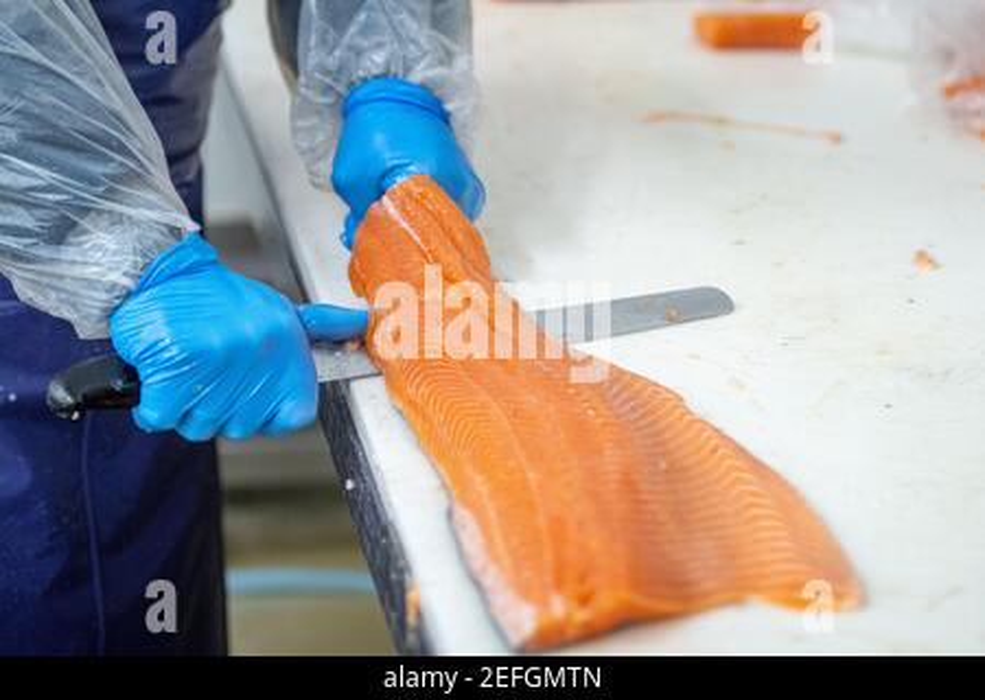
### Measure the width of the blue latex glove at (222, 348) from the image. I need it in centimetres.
About 10.0 cm

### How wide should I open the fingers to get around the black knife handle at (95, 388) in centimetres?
About 3.0 cm

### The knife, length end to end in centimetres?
About 43.8 cm

